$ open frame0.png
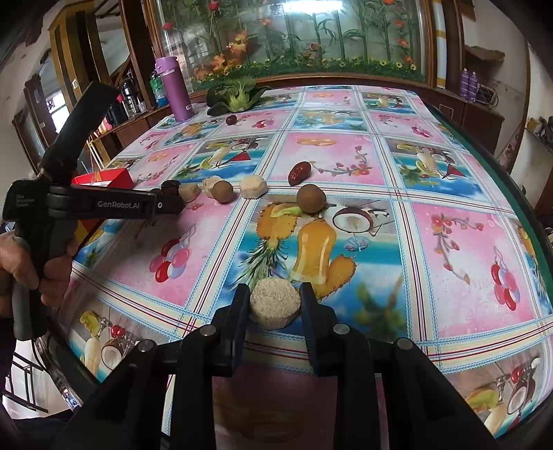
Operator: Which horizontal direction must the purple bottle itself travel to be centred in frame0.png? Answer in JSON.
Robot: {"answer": "right"}
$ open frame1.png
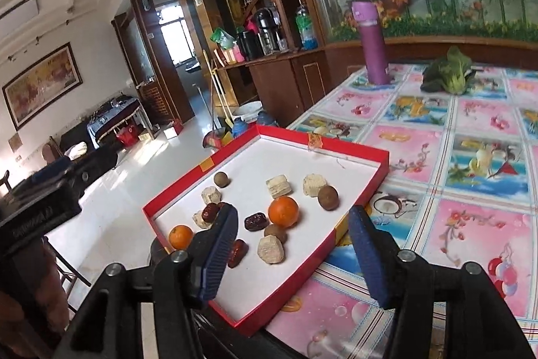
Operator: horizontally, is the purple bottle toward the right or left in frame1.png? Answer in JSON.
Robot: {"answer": "right"}
